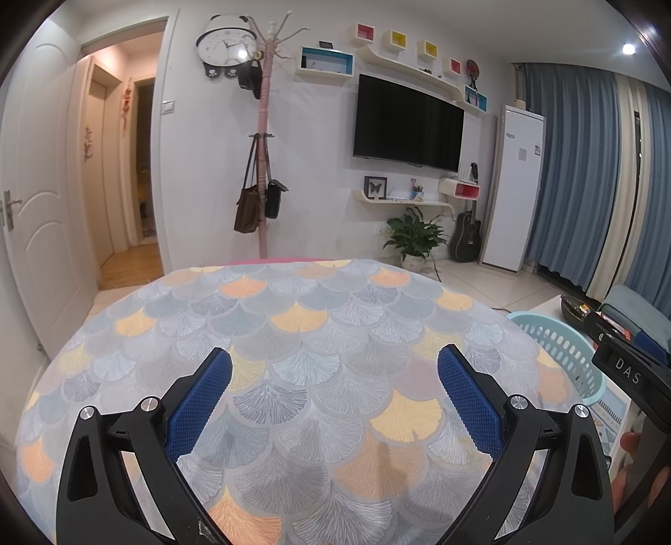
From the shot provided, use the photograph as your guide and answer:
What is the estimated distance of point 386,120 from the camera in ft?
5.08

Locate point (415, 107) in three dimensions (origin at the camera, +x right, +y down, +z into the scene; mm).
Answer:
(603, -1287, 1568)

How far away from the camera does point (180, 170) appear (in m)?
1.27

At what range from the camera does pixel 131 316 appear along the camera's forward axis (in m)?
0.23

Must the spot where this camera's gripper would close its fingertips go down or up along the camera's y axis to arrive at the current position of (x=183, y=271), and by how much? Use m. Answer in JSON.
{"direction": "up", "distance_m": 0.044}

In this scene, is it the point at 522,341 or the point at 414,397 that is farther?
the point at 522,341

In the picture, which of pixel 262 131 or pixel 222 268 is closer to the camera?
pixel 222 268

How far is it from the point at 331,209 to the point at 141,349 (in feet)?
5.53

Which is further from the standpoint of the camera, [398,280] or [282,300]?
[398,280]

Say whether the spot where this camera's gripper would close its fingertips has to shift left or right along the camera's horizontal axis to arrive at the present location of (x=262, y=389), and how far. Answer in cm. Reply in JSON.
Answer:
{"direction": "left", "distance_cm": 5.7}

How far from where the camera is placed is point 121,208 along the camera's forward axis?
6.907 ft

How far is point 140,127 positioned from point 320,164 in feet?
8.12

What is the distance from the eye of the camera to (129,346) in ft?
0.64

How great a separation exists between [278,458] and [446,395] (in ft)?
0.45

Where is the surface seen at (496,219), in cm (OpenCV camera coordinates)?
(157.8, -57.4, 213.5)

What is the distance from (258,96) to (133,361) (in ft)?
4.61

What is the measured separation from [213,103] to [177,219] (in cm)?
76.6

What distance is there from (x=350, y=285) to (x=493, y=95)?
2.91m

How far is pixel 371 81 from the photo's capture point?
1376mm

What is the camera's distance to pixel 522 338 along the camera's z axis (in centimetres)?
23.5

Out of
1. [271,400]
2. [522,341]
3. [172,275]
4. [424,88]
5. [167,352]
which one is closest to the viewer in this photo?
[271,400]

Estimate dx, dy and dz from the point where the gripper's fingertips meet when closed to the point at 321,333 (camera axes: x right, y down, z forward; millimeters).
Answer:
(-13, 19, 117)

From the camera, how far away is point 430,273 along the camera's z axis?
2114mm

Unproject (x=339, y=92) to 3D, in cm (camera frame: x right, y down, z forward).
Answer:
(2.5, -124.3, 141.2)

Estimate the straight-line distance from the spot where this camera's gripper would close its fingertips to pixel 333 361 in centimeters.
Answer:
9.3

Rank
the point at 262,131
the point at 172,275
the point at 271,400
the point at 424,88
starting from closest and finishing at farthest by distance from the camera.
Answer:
the point at 271,400
the point at 172,275
the point at 262,131
the point at 424,88

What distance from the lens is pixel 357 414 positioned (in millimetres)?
169
